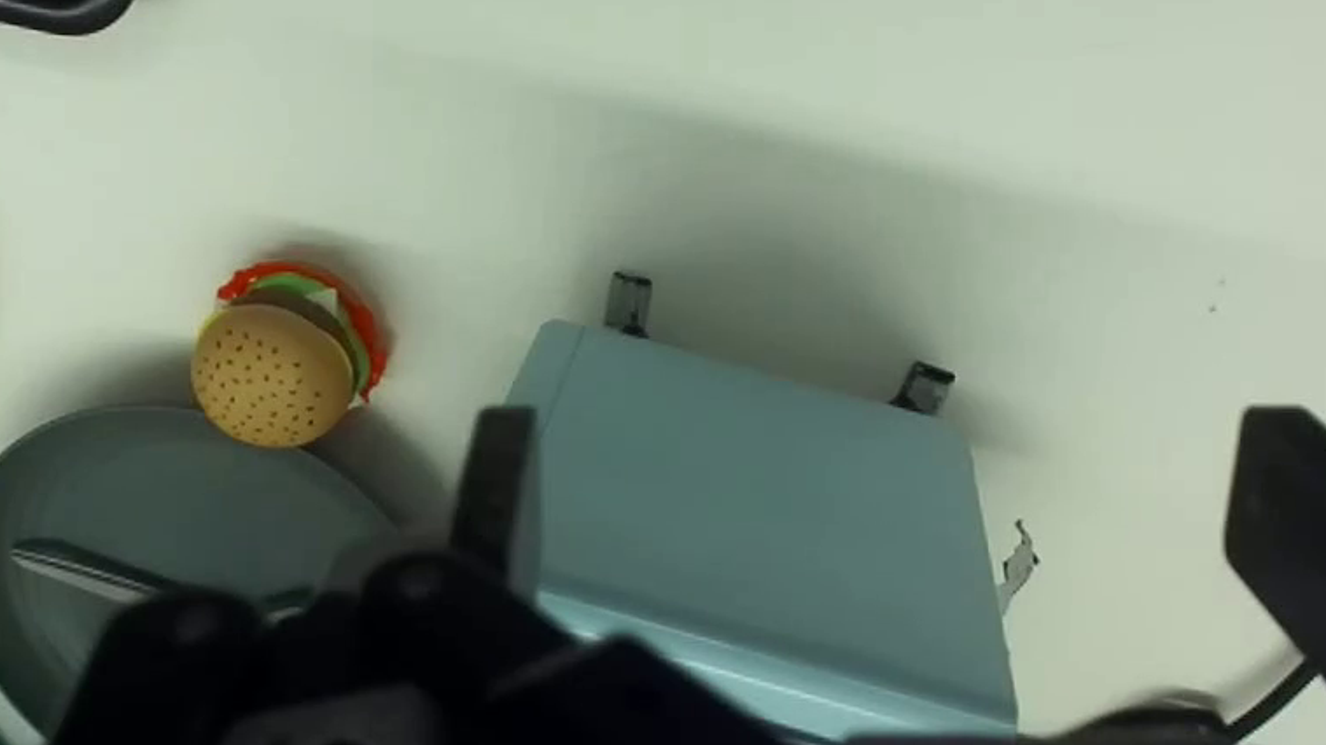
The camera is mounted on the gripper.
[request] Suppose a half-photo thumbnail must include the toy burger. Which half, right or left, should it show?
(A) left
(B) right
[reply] (A) left
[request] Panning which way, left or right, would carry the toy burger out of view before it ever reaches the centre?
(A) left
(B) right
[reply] (B) right
